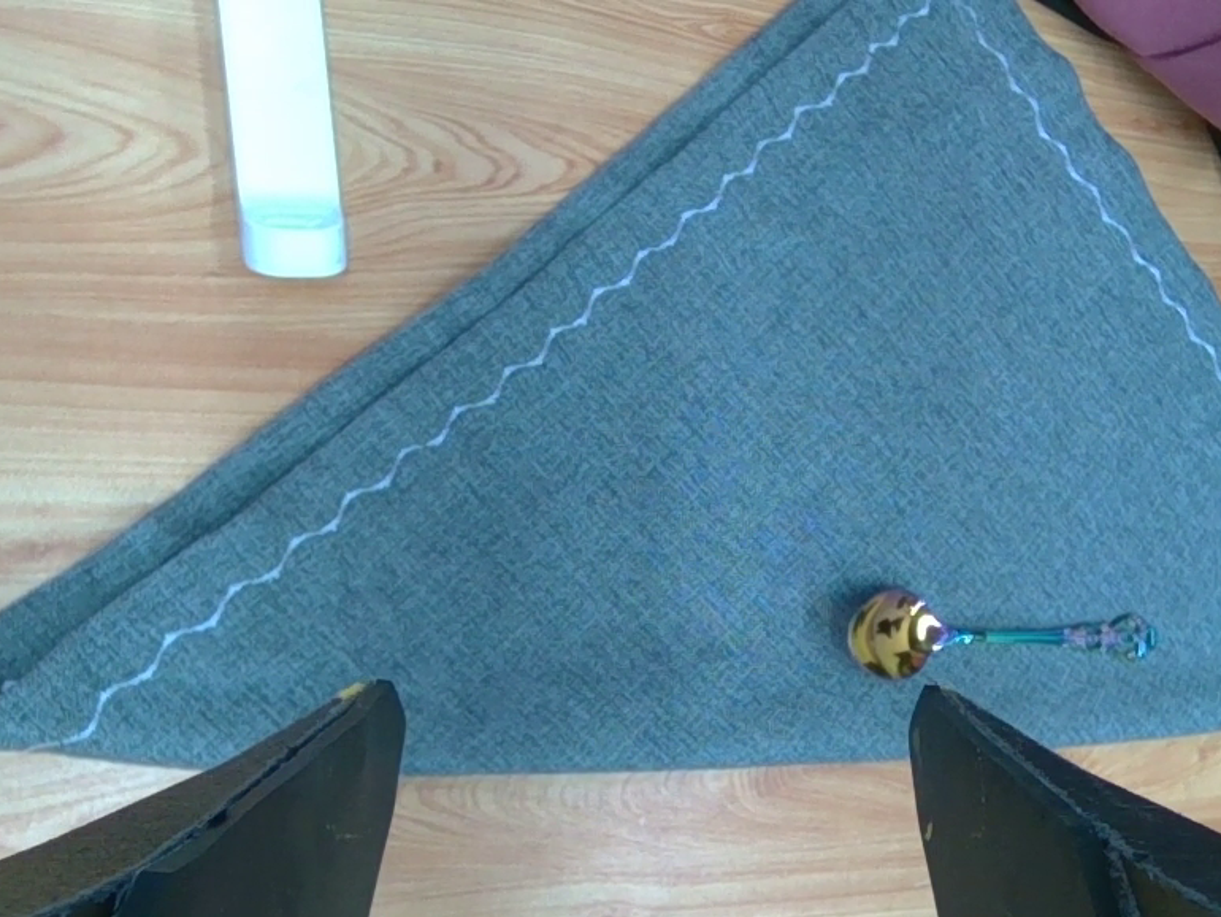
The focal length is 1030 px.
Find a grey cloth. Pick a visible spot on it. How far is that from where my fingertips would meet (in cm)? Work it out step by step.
Where the fingertips would meet: at (654, 712), depth ~ 14.9 cm
Grey cloth: at (853, 362), depth ~ 39.7 cm
Ahead = object depth - fingertip depth = 39.7 - 14.9 = 24.8 cm
Right of the fingertips ~ 7.6 cm
Down from the fingertips ~ -10.3 cm
Straight-line distance = sqrt(ahead**2 + right**2 + down**2) = sqrt(24.8**2 + 7.6**2 + (-10.3)**2) = 27.9 cm
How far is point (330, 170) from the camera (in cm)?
31.1
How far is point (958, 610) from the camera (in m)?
0.413
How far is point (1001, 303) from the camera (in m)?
0.421
